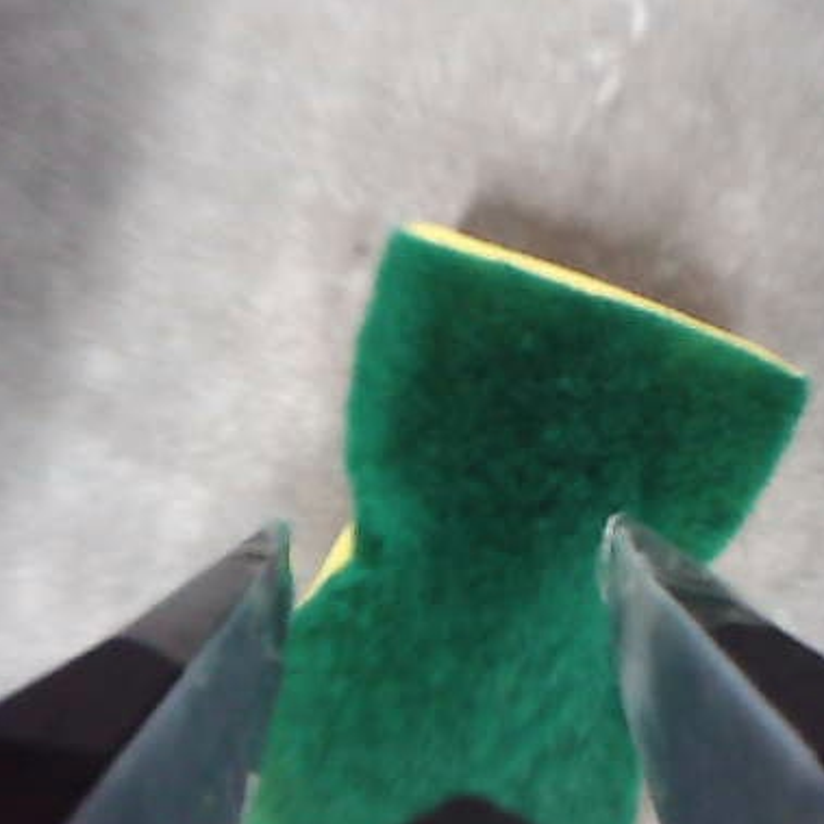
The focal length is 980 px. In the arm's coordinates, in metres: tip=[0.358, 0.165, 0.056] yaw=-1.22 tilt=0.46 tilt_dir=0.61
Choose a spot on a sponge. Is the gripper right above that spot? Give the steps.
Sponge: pixel (529, 403)
Spot straight below the gripper: (462, 535)
Gap right in the picture ≈ 0.010 m
Gap up in the picture ≈ 0.020 m
Picture right, in the arm's axes = (cos(yaw), sin(yaw)) = (cos(-1.22), sin(-1.22)) = (0.344, -0.939)
Picture up, in the arm's axes = (-sin(yaw), cos(yaw)) = (0.939, 0.344)
Move = gap right × picture right + gap up × picture up = 0.010 × (0.344, -0.939) + 0.020 × (0.939, 0.344) = (0.022, -0.003) m
Target = tip + move = (0.358, 0.165) + (0.022, -0.003) = (0.380, 0.162) m
Distance to move = √(0.022² + (-0.003)²) = 0.022 m
Lined up (within 0.02 m)? 0.022 ≥ 0.02, so no
